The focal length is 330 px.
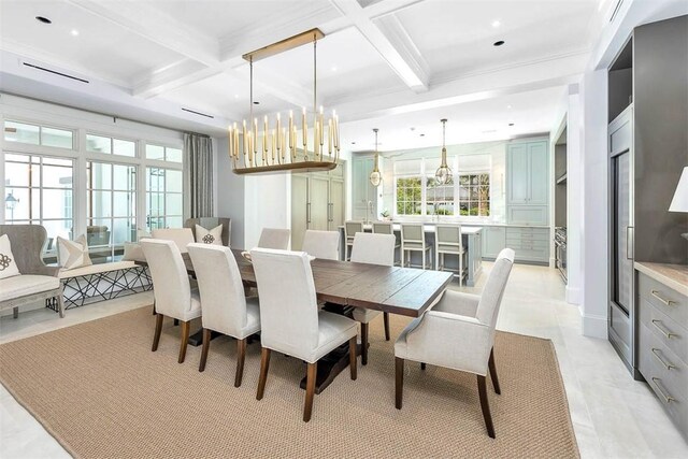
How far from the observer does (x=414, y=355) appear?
1896mm

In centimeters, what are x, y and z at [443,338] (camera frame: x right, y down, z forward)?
(55, 60, 182)

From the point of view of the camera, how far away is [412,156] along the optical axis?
27.0ft

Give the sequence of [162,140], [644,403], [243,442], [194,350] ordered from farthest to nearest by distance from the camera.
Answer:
[162,140], [194,350], [644,403], [243,442]

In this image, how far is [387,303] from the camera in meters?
1.84

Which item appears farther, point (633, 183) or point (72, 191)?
point (72, 191)

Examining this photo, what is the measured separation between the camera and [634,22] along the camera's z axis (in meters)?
2.20

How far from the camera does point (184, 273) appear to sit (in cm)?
251

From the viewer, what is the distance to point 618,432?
1.75 m

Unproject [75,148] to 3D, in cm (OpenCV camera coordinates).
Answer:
(-348, -105, 430)

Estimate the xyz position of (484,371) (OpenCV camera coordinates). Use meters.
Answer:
(0.74, 0.75, 1.75)

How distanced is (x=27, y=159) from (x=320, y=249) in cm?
365

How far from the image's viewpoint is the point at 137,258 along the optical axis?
3.60m

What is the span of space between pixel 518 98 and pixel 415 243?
2.51 m

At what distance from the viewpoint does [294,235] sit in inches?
270

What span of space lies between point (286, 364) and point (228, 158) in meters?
4.32

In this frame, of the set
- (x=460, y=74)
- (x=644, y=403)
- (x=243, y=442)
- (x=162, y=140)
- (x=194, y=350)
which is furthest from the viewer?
(x=162, y=140)

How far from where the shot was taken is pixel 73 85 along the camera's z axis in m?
3.54

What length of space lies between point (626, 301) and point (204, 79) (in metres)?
4.46

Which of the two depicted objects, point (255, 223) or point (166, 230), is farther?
point (255, 223)

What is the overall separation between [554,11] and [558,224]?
426 centimetres

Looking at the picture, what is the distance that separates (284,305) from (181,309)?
3.60 feet
